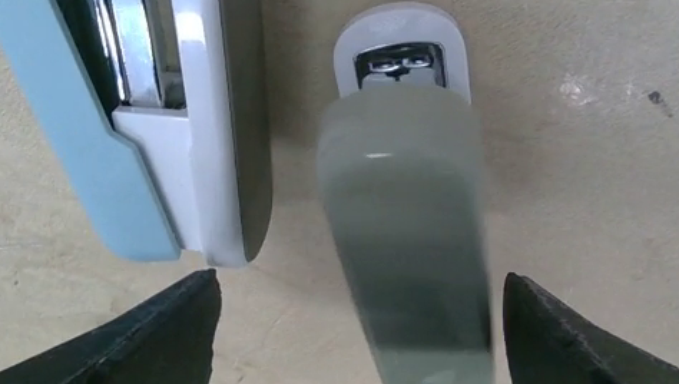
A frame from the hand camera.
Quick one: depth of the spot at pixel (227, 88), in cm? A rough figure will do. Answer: 13 centimetres
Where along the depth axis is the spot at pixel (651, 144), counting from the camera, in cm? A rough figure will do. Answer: 15 centimetres
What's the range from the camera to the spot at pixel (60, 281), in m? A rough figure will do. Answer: 0.20 metres
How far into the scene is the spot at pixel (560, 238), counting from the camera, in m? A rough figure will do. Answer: 0.17 metres
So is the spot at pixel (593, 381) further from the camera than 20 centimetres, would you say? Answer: No
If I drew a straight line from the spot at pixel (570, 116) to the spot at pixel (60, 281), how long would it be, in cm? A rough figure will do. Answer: 16 centimetres
